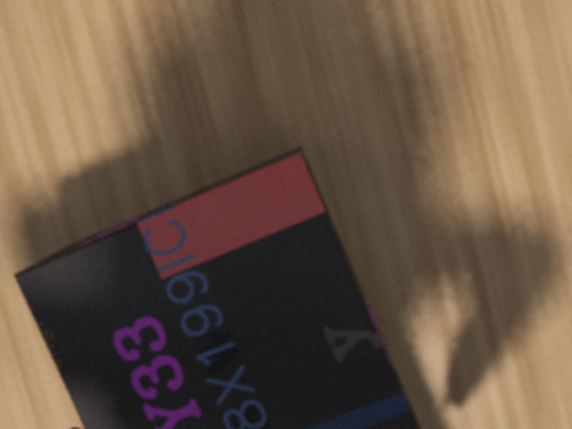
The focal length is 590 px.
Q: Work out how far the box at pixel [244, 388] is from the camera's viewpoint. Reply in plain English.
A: Looks like 147 mm.
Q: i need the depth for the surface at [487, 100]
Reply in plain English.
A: 169 mm from the camera.
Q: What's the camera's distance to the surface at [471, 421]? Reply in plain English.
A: It's about 184 mm away.
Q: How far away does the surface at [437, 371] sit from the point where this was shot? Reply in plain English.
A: That's 182 mm.
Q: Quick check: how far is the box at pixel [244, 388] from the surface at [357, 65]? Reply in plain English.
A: Roughly 92 mm in a straight line.
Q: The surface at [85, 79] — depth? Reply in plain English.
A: I'd estimate 171 mm.
